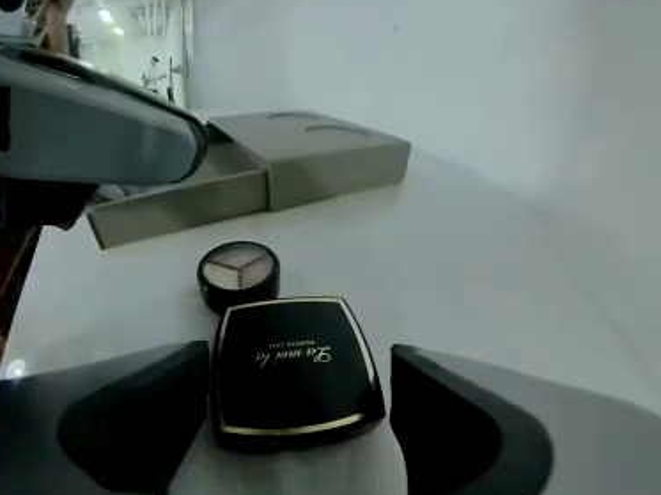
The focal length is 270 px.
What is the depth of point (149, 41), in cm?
332.1
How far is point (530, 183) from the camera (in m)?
0.284
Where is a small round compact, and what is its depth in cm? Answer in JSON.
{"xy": [238, 270], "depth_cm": 14.7}
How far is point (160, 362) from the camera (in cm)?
7.9
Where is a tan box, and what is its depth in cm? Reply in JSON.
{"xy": [259, 167], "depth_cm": 23.4}
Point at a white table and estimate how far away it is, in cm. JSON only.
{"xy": [507, 229], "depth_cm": 23.0}
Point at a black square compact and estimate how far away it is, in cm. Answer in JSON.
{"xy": [286, 384], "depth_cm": 9.7}
